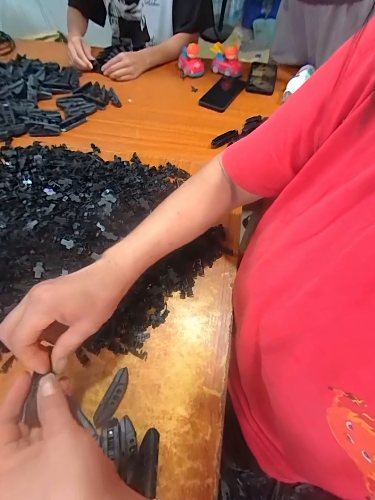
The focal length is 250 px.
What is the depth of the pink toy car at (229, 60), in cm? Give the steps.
Edge pixels: (229, 45), (229, 77)
Real size ≈ 9.6 cm
Size in the image = 77 - 45 = 32 px
Distance = focal length * real size / size in the image = 250 * 9.6 / 32 = 75.0 cm
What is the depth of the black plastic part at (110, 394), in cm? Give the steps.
Edge pixels: (128, 371), (96, 427)
Real size ≈ 8.7 cm
Size in the image = sqrt((128 - 96)^2 + (427 - 371)^2) = 64 px
Distance = focal length * real size / size in the image = 250 * 8.7 / 64 = 34.0 cm
